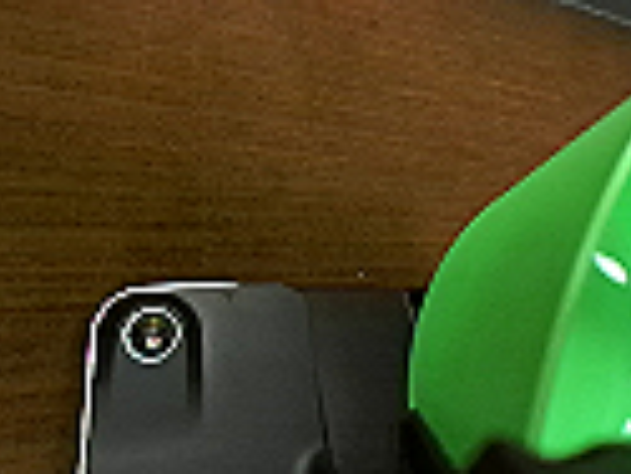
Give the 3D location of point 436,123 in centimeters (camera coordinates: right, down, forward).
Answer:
(26.8, -25.1, 99.4)

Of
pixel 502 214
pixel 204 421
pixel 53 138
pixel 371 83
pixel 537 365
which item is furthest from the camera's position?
pixel 371 83

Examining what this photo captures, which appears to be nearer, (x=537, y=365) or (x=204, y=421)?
(x=537, y=365)

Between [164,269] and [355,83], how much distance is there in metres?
0.536

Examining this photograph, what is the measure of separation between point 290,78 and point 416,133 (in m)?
0.288

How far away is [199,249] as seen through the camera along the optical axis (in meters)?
0.806

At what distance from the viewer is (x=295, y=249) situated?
2.785 ft

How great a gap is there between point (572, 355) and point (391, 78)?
0.908 meters

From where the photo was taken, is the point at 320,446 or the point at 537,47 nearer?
the point at 320,446

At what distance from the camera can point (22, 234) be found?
2.408 feet

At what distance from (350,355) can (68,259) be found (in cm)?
47.0

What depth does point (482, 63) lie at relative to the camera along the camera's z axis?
3.536 feet

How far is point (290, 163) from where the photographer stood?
88.4cm

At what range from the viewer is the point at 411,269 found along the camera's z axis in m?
0.901

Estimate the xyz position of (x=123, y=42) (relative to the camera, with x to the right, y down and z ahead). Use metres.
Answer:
(-0.344, -0.351, 0.852)

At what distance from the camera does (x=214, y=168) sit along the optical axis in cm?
84.5

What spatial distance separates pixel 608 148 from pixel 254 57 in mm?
894

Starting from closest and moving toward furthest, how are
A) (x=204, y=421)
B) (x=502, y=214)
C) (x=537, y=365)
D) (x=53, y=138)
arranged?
(x=537, y=365) → (x=502, y=214) → (x=204, y=421) → (x=53, y=138)

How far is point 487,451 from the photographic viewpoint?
78 millimetres

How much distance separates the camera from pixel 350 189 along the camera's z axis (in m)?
0.904

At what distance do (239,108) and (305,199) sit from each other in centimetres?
21.0

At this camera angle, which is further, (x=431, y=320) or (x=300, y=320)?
(x=300, y=320)

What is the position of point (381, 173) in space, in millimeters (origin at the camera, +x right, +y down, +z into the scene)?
(135, -129, 930)
